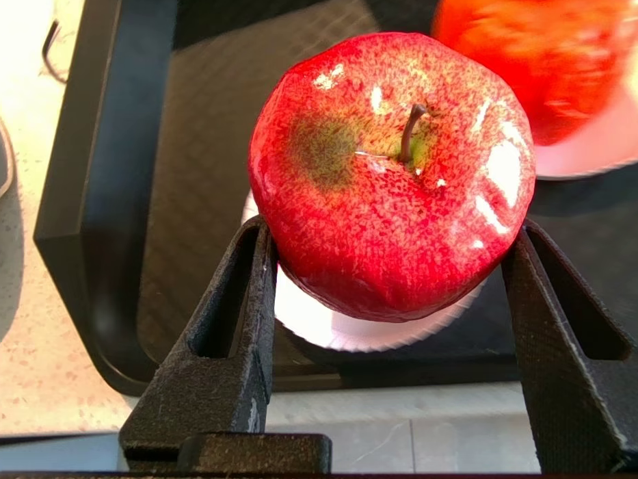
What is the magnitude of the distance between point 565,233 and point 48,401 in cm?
23.2

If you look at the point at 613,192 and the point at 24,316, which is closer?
the point at 613,192

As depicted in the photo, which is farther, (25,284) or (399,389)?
(25,284)

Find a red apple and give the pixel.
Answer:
[391, 176]

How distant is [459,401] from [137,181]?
0.181m

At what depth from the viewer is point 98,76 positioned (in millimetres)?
223

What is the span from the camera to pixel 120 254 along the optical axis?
0.210 m

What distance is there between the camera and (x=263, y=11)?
25.0 cm

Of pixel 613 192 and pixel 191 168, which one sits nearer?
pixel 613 192

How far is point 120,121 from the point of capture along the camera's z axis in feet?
0.736

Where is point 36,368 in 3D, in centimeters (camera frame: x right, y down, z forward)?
(-12.9, 5.9, 21.0)

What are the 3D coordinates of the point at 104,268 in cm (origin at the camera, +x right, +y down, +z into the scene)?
(-9.5, 1.3, 20.3)

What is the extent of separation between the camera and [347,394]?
169 mm

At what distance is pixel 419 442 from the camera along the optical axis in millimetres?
907

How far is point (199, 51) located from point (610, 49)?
0.203 meters

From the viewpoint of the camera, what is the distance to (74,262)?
0.195 m

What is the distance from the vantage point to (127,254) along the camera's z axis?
8.41 inches

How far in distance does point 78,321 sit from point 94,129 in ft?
0.289
